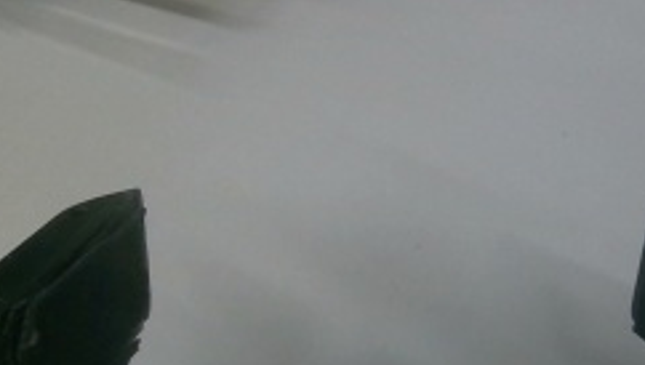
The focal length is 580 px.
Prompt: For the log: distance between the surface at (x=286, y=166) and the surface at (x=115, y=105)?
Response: ~3.0 inches

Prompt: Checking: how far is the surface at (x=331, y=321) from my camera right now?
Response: ~5.9 inches

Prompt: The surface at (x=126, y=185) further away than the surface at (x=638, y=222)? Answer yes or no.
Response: yes

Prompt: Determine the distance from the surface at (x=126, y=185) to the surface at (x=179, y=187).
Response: ~0.7 inches

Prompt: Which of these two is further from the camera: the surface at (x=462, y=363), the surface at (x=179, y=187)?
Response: the surface at (x=179, y=187)

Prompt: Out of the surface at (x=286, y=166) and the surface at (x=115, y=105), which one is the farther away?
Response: the surface at (x=115, y=105)

